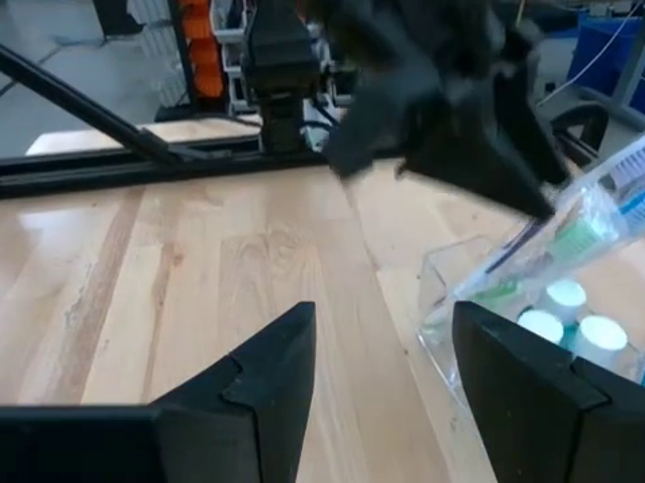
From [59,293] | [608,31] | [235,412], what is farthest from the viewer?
[608,31]

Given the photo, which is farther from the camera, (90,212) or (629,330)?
(90,212)

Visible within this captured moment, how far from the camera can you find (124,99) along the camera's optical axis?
2.92m

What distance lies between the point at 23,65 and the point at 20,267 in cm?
20.2

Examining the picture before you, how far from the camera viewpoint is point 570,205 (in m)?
0.21

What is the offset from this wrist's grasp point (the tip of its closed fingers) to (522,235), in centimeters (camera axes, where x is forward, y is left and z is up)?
(12.5, -9.4, 2.2)

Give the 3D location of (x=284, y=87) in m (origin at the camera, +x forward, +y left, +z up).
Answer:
(0.494, 0.043, 0.174)

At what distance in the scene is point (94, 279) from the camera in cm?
40.6

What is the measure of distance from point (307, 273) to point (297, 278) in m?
0.01

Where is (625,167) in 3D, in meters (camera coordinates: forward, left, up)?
(0.201, -0.146, 0.036)

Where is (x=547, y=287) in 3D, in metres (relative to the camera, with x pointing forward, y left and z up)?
(0.235, -0.125, -0.026)

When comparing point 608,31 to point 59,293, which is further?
point 608,31

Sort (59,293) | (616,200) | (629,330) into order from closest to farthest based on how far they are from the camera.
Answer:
(616,200) → (629,330) → (59,293)

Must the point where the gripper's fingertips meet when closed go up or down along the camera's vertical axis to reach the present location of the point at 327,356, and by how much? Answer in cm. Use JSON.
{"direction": "down", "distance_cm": 6.8}

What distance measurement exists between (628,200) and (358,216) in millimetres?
289

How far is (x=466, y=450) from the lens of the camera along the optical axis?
26.7cm

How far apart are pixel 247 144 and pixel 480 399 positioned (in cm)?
51.9

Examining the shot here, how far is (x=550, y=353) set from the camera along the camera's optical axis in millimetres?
73

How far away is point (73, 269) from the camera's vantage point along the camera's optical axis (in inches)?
16.48

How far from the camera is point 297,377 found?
81 mm

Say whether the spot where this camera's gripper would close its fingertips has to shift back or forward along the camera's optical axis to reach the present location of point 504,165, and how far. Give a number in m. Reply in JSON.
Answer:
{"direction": "forward", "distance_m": 0.093}

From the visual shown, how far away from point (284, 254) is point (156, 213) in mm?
163

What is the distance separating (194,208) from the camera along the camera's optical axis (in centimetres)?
49.1

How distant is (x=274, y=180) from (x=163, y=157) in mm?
133

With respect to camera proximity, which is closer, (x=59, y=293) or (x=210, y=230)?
(x=59, y=293)

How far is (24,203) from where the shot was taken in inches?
20.23

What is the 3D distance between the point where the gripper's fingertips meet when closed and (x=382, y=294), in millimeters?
270
